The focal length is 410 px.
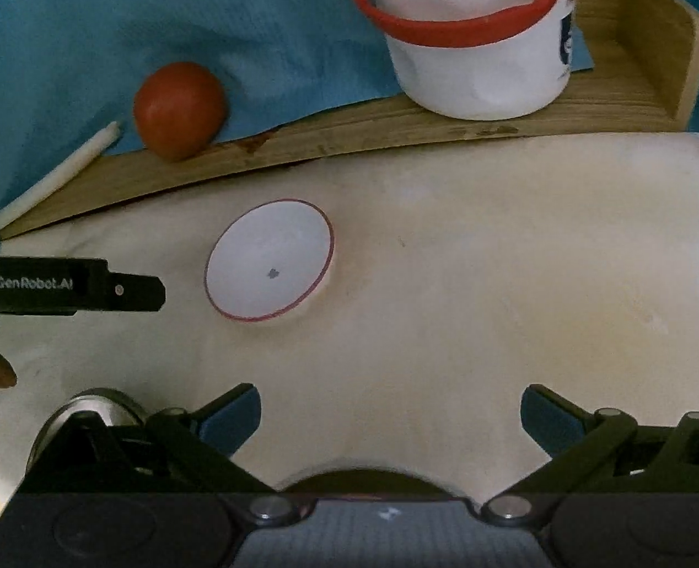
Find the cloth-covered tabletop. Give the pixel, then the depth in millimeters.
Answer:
(496,293), 222 millimeters

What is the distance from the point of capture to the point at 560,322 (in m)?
0.20

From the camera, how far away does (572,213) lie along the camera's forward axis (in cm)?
21.4

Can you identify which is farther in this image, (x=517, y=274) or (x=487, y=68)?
(x=517, y=274)

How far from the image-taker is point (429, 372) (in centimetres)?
21.0

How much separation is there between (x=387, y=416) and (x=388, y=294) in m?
0.07

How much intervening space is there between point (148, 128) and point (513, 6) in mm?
235

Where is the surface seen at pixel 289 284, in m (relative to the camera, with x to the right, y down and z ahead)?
(-0.039, 0.000, 0.265)

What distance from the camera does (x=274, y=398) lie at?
22.8cm

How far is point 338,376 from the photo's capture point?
22.4 cm

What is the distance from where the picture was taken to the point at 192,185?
0.33 meters

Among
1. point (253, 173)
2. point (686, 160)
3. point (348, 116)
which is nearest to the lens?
point (686, 160)

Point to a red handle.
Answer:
(474, 33)

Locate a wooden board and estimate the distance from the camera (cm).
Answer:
[331, 138], 24.0 cm

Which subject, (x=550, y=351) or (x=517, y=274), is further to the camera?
(x=517, y=274)

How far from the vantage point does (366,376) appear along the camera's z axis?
8.64 inches

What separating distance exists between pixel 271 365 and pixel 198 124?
6.50 inches

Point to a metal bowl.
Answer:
(91,406)

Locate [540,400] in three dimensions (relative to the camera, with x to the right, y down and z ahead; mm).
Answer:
(53, 33, 103)

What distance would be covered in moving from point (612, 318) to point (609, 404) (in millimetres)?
49

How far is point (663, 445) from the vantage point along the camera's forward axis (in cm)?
6.0
